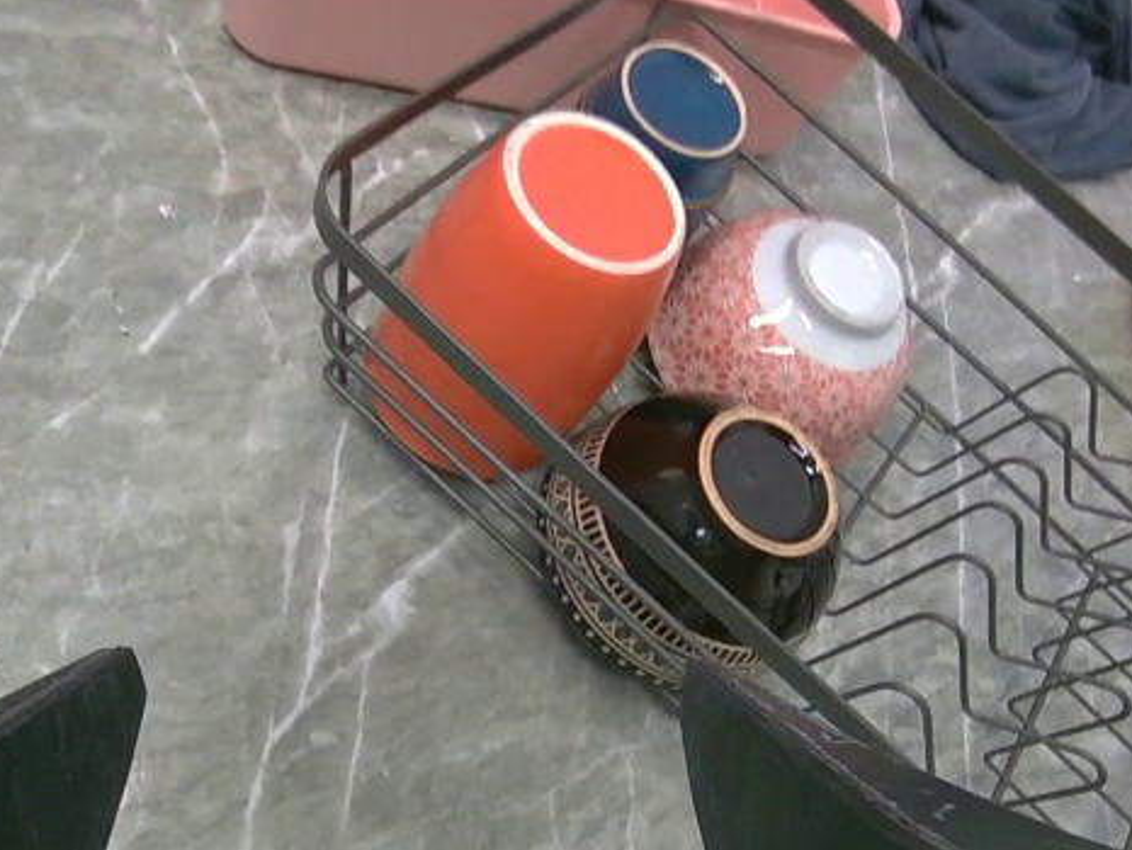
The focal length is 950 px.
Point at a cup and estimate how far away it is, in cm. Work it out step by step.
Location: (669, 95)
Opposite edges: (624, 61), (732, 165)
Size in the image = √((732 - 624)² + (165 - 61)²) = 150 px
Physical size ≈ 5.3 cm
Depth = focal length · physical size / size in the image = 950 · 5.3 / 150 = 33.6 cm
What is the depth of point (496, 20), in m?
0.394
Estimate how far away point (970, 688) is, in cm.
41.4
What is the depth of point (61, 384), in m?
0.334
